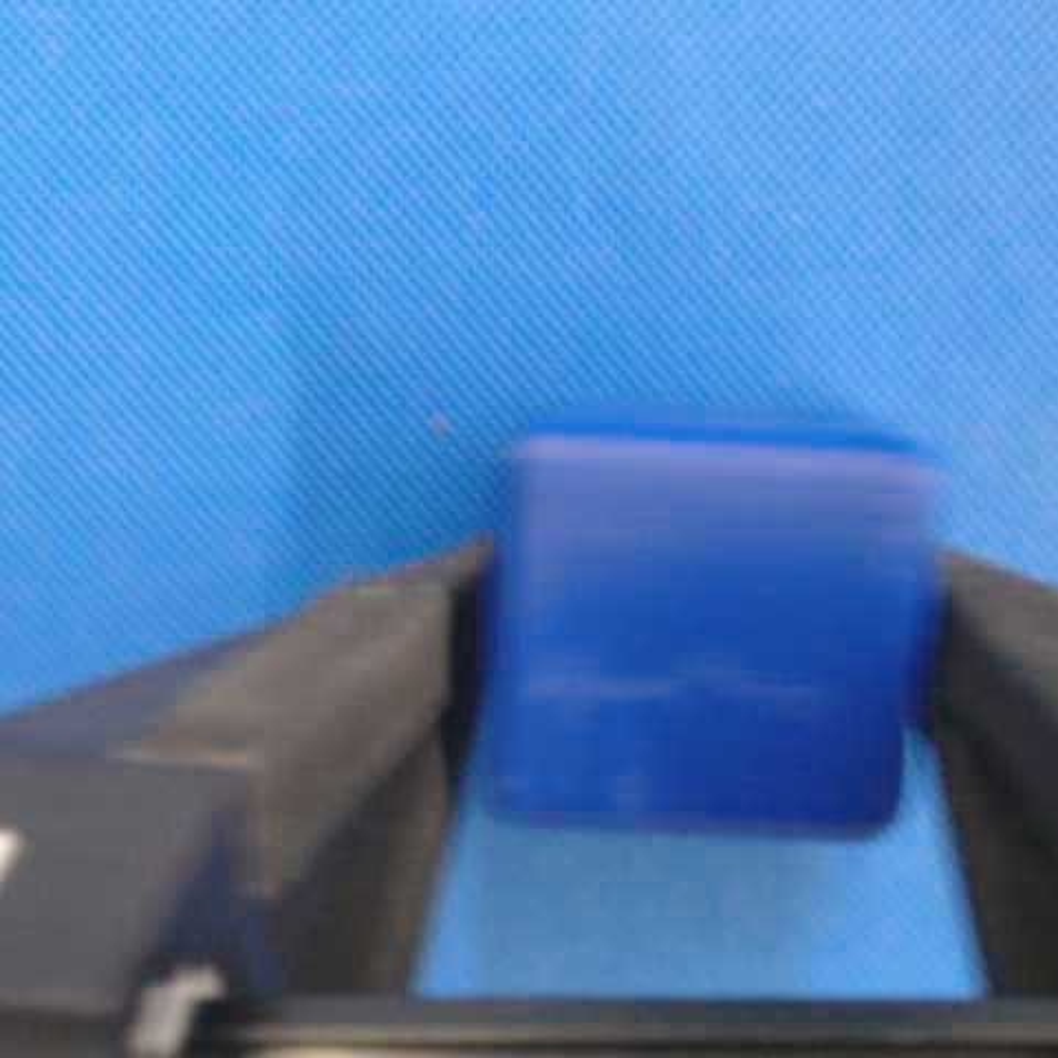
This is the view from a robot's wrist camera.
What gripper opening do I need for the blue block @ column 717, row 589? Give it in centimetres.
4.2 centimetres

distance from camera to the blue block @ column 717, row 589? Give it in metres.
0.135 metres

